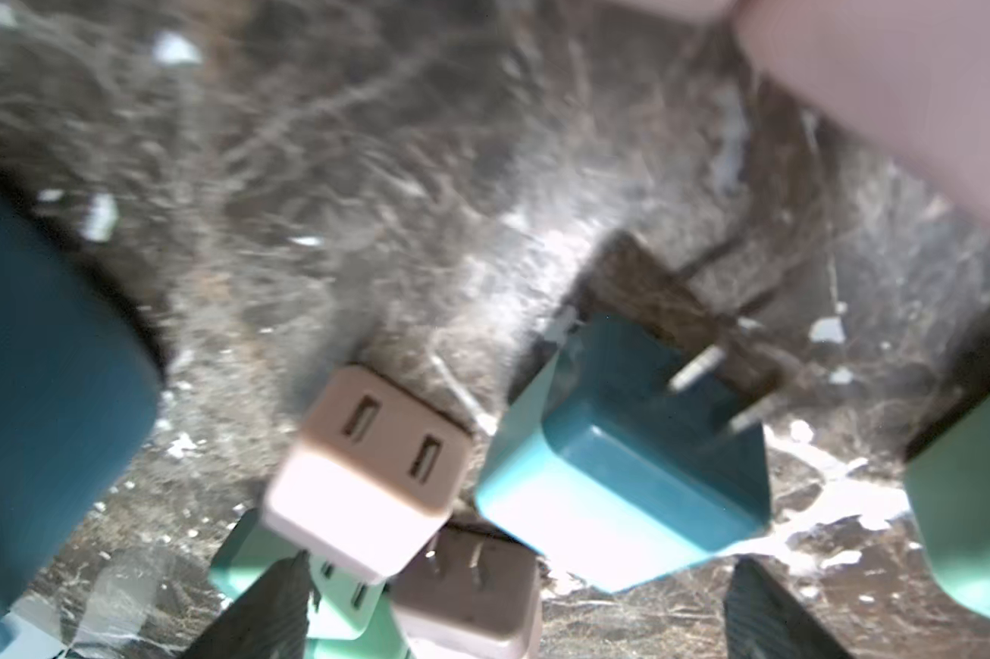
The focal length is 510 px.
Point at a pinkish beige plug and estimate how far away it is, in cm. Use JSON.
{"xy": [361, 495], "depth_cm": 11.6}
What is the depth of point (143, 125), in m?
0.107
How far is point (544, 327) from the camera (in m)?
0.108
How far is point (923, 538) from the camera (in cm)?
9.4
